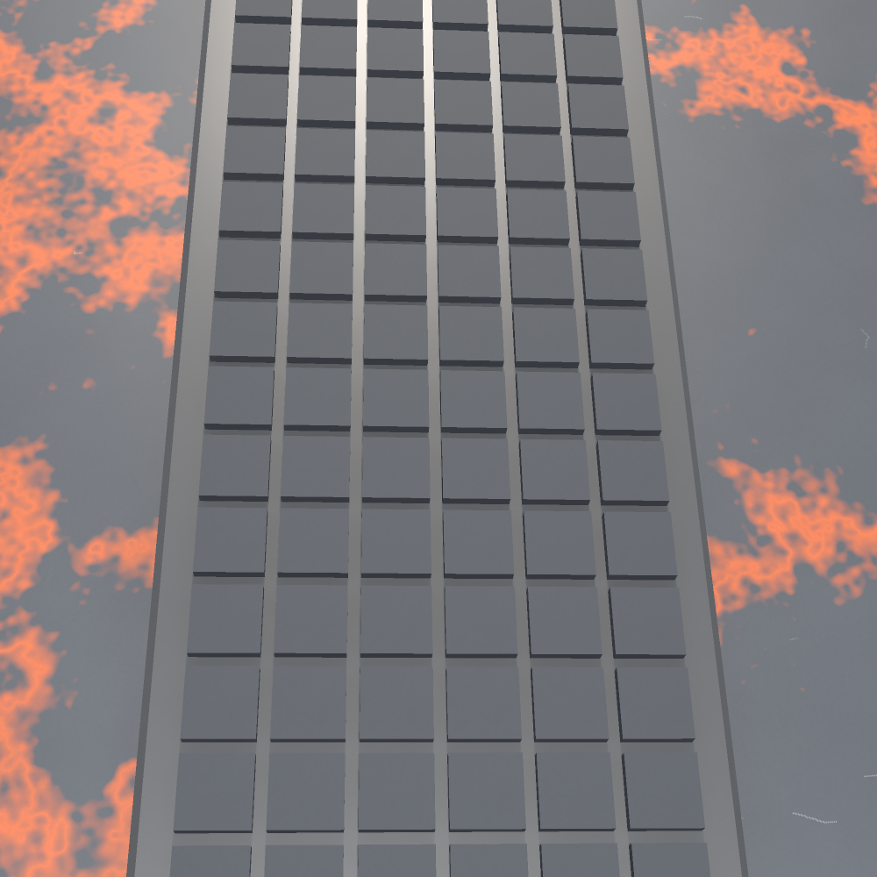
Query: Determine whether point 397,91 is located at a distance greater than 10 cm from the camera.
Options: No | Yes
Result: Yes
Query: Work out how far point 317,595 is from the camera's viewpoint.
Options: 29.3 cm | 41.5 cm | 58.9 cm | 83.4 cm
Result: 29.3 cm
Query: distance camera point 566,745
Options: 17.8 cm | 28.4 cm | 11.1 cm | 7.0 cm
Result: 28.4 cm
